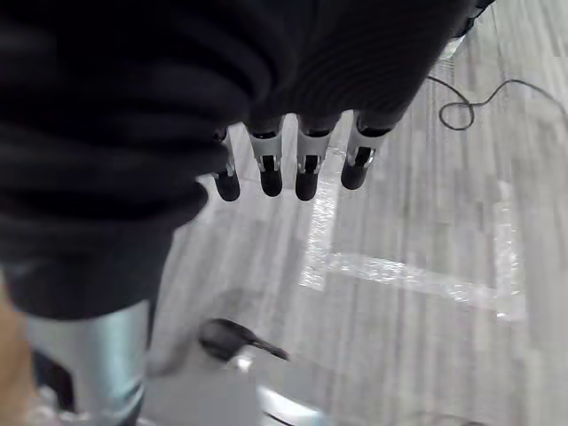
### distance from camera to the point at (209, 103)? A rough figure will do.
~6 centimeters

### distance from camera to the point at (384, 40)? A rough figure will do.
~7 centimeters

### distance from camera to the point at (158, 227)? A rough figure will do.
~6 centimeters

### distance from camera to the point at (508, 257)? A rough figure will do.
~66 centimeters

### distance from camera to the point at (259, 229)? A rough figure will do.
~65 centimeters

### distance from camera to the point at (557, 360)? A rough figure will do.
~59 centimeters

